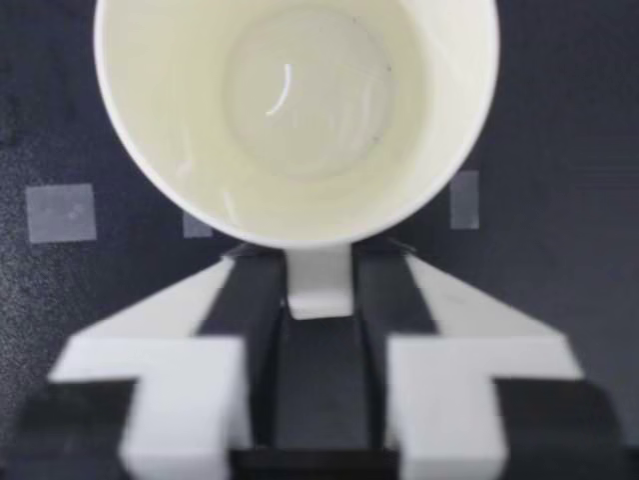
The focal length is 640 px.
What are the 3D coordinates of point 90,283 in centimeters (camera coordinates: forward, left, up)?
(21.7, 7.7, -1.2)

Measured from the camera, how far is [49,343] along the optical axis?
8.67 inches

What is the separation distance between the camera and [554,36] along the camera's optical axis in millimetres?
206

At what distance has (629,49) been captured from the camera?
206mm

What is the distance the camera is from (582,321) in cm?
21.8

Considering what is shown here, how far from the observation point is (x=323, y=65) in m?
0.202

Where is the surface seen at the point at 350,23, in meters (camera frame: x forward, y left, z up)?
(0.200, -0.011, 0.071)

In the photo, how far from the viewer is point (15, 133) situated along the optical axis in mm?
211

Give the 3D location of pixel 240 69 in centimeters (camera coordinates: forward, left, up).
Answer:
(20.3, 2.4, 5.7)

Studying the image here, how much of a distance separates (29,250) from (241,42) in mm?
100

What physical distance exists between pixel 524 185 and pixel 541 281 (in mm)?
33

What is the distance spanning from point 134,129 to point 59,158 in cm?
9.6

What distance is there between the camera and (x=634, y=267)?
0.216m

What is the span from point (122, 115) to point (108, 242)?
9.7 centimetres

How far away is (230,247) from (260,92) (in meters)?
0.052

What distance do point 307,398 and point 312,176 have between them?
0.255 feet

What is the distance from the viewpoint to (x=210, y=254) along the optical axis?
0.215m

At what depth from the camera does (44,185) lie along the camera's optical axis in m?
0.213
